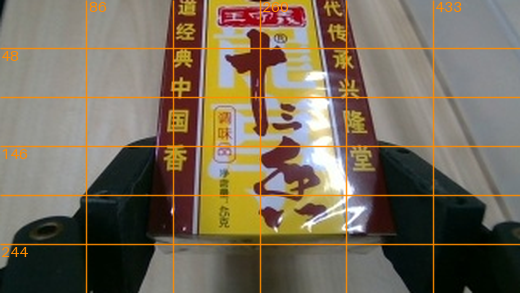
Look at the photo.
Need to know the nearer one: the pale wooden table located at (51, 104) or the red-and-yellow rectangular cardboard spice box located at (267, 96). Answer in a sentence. It looks like the red-and-yellow rectangular cardboard spice box is nearer.
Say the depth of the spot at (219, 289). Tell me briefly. Depth: 132 mm.
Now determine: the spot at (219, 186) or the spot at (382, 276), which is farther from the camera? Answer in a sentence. It's the spot at (382, 276).
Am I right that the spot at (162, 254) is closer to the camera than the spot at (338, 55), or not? No
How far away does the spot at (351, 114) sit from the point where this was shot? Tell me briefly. 89 mm or so.
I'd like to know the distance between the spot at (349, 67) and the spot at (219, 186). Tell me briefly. 48 mm
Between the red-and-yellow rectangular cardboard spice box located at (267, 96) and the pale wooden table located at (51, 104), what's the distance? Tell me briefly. Somewhere around 120 mm.
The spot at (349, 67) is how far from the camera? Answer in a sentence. It's roughly 95 mm from the lens.
